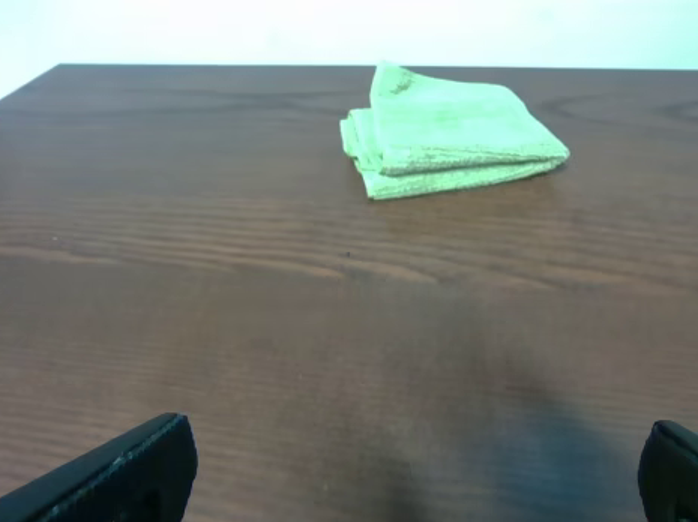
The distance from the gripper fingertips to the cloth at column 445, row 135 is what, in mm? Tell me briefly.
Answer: My estimate: 314 millimeters.
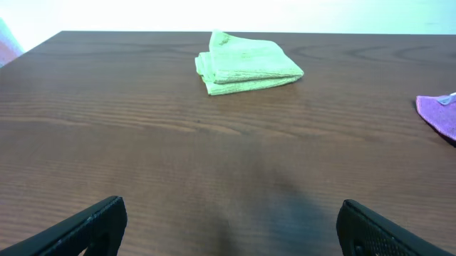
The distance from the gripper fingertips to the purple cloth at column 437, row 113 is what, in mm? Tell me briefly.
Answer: My estimate: 375 millimeters.
